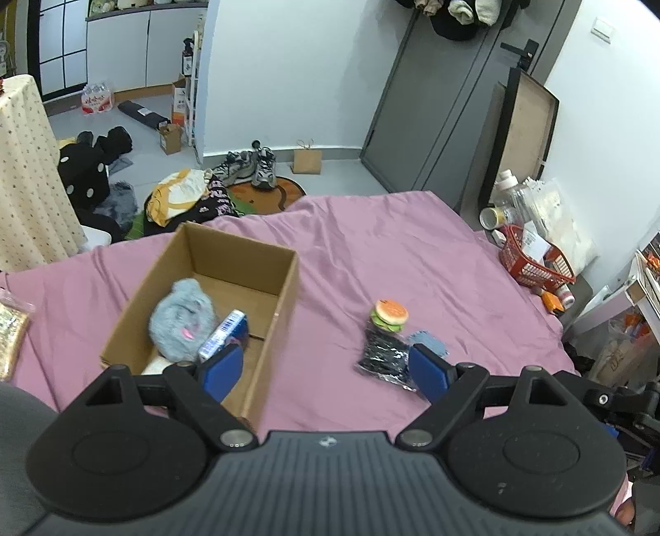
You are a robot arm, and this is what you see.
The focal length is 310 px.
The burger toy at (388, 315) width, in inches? 1.8
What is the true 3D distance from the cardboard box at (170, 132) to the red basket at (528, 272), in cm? 155.0
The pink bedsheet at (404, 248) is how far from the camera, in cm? 55.3
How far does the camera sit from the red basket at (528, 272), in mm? 584
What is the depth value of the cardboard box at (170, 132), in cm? 124.6
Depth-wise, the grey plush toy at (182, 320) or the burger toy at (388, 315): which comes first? grey plush toy
